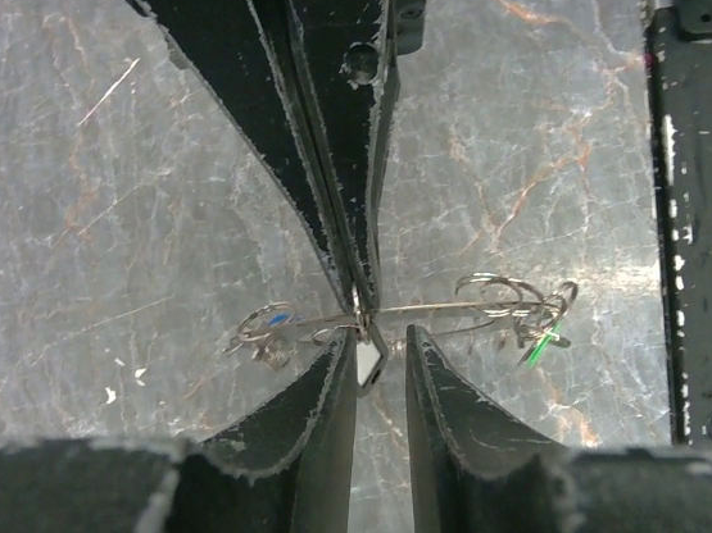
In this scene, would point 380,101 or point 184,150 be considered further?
point 184,150

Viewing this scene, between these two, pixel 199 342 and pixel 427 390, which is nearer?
pixel 427 390

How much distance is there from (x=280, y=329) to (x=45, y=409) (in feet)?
0.571

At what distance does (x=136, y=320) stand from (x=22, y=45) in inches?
10.37

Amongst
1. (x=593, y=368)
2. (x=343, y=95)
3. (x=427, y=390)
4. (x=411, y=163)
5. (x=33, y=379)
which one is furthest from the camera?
(x=33, y=379)

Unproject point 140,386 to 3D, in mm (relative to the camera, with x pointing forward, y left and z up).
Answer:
(375, 143, -80)

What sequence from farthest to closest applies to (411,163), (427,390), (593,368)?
(411,163), (593,368), (427,390)

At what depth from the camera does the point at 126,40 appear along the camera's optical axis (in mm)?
445

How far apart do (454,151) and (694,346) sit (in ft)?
0.609

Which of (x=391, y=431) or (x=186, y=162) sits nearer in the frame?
(x=391, y=431)

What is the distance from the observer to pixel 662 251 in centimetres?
32.3

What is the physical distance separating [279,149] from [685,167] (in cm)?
29.5

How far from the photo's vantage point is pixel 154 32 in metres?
0.440

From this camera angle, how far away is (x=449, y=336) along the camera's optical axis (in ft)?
1.106

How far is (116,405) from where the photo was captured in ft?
1.234

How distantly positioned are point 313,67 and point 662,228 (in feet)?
0.937

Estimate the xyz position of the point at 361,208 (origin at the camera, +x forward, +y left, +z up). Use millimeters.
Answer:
(145, -2, 15)

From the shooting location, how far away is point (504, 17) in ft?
1.237

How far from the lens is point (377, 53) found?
0.390ft

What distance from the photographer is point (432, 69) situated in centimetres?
38.0

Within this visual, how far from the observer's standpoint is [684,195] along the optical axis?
1.061 ft

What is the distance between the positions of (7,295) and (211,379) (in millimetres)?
175

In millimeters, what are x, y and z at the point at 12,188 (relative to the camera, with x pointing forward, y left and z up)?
(436, 262, 59)
